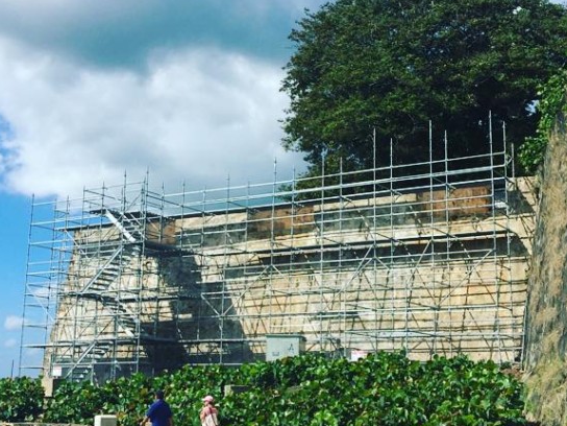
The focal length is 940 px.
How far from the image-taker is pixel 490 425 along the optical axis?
13.7 meters

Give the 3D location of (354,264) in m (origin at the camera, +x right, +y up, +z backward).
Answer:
(2.19, -1.58, -28.60)

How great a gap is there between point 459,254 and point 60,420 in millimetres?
11794

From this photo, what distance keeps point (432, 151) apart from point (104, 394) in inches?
510

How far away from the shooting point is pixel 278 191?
107ft

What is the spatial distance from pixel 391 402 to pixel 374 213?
39.5ft

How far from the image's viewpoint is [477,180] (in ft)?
88.1

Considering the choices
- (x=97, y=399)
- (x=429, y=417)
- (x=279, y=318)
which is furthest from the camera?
(x=279, y=318)

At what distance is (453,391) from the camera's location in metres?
16.2

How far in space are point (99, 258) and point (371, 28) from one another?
505 inches

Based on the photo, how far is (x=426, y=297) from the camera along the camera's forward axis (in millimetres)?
26715

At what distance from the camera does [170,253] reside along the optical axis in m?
33.4

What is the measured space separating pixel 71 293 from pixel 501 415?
68.5 feet

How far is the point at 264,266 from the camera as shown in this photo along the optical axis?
3112cm

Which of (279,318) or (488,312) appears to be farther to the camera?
(279,318)

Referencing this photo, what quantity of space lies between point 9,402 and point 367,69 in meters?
15.6

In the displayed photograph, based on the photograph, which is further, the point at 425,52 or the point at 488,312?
the point at 425,52

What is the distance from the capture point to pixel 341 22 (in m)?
34.8

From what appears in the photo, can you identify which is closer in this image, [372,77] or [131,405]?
[131,405]

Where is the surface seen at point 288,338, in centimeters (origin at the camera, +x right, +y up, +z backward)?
(14, -366, -2734)

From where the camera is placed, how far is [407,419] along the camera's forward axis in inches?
615

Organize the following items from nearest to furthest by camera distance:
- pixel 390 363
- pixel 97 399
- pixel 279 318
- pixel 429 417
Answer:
pixel 429 417 → pixel 390 363 → pixel 97 399 → pixel 279 318

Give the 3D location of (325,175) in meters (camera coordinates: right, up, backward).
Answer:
(1.35, 1.18, -29.89)
